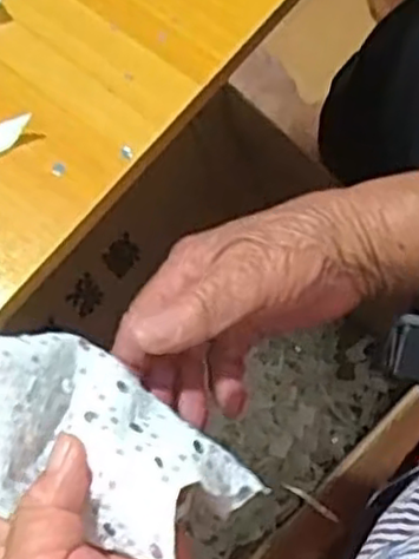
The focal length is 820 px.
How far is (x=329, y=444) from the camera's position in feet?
2.463

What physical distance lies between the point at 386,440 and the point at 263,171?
24.8cm

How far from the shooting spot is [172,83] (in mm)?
384

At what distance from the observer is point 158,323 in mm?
334

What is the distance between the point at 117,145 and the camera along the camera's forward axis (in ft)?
1.224

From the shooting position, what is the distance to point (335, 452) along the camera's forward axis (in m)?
0.751

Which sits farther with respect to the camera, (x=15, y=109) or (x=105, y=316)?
(x=105, y=316)

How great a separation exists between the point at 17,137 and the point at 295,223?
0.127 meters

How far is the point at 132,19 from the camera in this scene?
0.397 metres

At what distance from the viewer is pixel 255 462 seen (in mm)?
717

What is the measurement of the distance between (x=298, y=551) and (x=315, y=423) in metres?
0.167

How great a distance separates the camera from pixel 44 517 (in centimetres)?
27.8

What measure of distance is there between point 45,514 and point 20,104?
0.619ft

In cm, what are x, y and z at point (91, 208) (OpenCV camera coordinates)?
(-5.2, -3.0, 36.3)

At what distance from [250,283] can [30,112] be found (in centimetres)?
12.6

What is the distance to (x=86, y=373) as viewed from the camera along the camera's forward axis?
33.1cm

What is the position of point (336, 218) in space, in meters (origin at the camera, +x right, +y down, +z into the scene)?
(0.054, -0.024, 0.358)

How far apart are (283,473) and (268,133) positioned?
0.293 meters

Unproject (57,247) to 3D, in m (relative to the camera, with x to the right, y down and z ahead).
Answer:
(-0.066, -0.013, 0.357)
